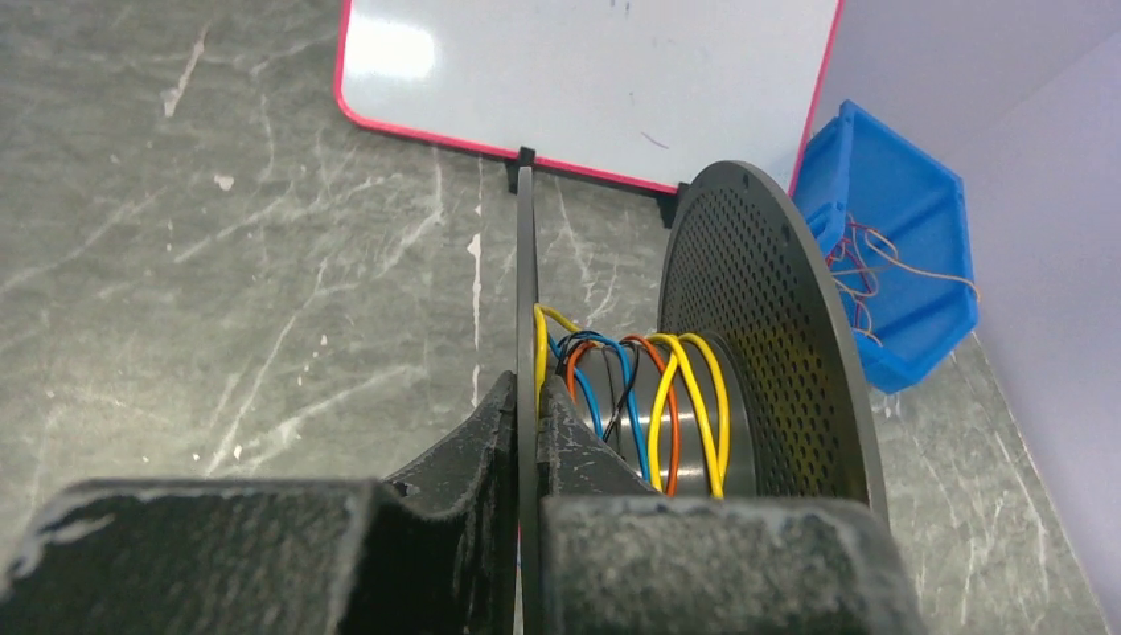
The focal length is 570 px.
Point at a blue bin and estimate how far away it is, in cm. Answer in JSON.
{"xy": [896, 191], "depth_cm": 60.1}
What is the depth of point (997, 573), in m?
0.50
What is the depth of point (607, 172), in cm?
49.8
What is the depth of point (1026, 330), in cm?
66.4
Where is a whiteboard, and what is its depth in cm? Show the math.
Position in the image: (648, 89)
Edge pixels: (336, 95), (816, 95)
Size in pixels = 816 − 336 = 480 px
True size ≈ 42.4 cm
Distance = focal length × true size ÷ size in pixels = 570 × 42.4 ÷ 480 = 50.4 cm
